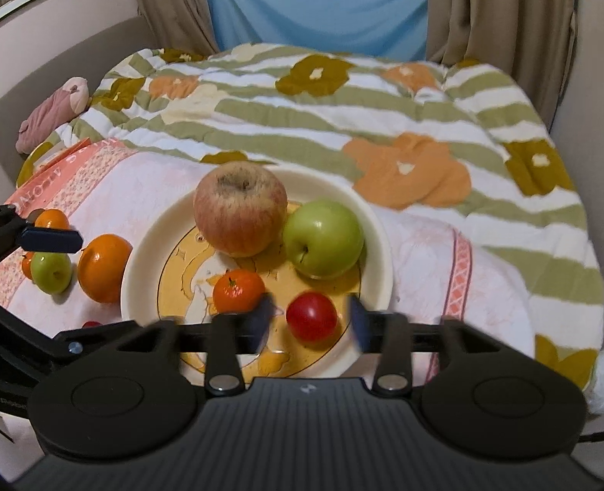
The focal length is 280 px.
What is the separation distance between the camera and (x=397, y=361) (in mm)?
67

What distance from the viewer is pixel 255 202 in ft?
0.608

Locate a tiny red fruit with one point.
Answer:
(91, 325)

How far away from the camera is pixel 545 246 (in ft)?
1.169

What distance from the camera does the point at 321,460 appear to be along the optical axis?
0.038 meters

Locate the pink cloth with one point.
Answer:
(157, 179)

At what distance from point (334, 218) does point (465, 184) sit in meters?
0.440

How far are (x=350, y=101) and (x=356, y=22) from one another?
0.763m

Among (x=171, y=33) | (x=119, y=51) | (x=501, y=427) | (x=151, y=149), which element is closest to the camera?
(x=501, y=427)

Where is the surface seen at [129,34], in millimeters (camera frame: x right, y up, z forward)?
(-957, 1135, 1027)

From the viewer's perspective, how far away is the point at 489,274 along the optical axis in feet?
0.636

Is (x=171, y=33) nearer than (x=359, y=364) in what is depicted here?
No

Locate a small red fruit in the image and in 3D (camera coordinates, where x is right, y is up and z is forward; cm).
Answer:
(311, 315), at (0.6, -4.0, 16.2)

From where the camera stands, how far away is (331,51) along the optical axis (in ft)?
3.853

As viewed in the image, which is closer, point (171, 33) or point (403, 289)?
point (403, 289)

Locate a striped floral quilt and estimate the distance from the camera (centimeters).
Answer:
[341, 111], 66.4 centimeters

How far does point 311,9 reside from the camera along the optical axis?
40.46 inches

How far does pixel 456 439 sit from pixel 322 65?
960mm

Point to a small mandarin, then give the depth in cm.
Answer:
(238, 290), 17.7 cm

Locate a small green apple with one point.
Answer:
[51, 272]

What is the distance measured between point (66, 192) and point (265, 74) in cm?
77.1

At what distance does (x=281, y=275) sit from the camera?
0.216m

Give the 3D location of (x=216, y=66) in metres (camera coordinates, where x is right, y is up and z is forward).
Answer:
(-0.382, 0.782, 1.043)
